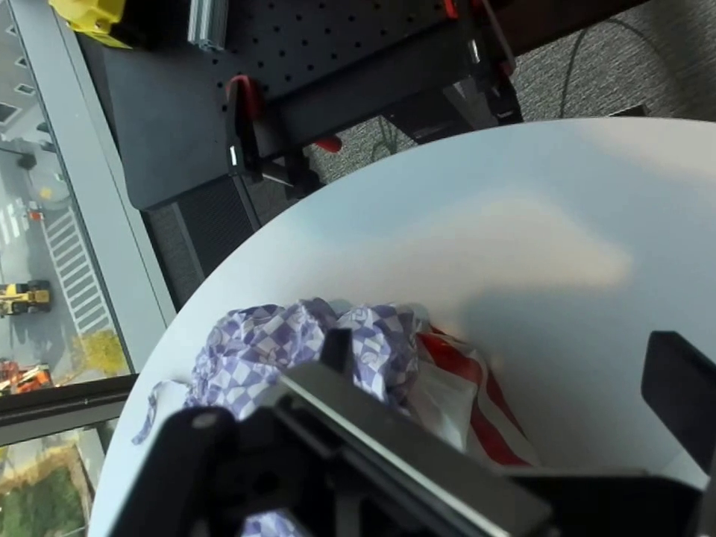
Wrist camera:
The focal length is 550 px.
**Estimate how far the dark perforated bench seen at [365, 59] lies from point [547, 416] in the physical scene. Use millimetres. Roughly is fine.**
346 mm

**What's the depth of the dark perforated bench seen at [365, 59] in this frame? Use millimetres. Roughly is fine.**
496 mm

**In this image, which is closer: point [547, 416] or point [126, 418]?**
point [547, 416]

